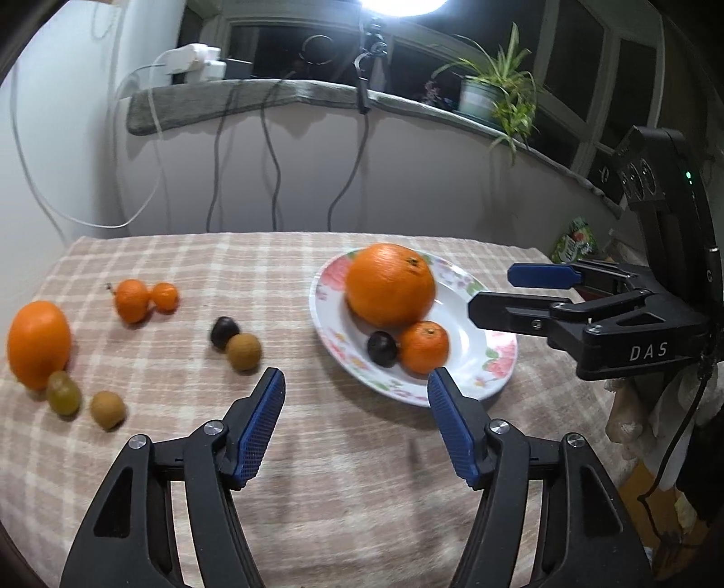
### Need to know how much deeper the plate seen at x=489, y=357 is than point x=406, y=396.
Roughly 5.0 cm

### Point x=380, y=416 vs point x=273, y=188, which is nearer the lens?
Point x=380, y=416

### How much is the distance from the dark plum seen at x=383, y=348 to the plate seen at x=489, y=357?
Roughly 9.1 cm

### Distance between the rough tan longan seen at x=244, y=352 and point x=187, y=480 please
Roughly 12.7 cm

### Range to the rough tan longan seen at x=244, y=352?
Roughly 17.2 cm

### Depth of the dark plum seen at x=383, y=348 from the viewer?
Roughly 19.3 cm

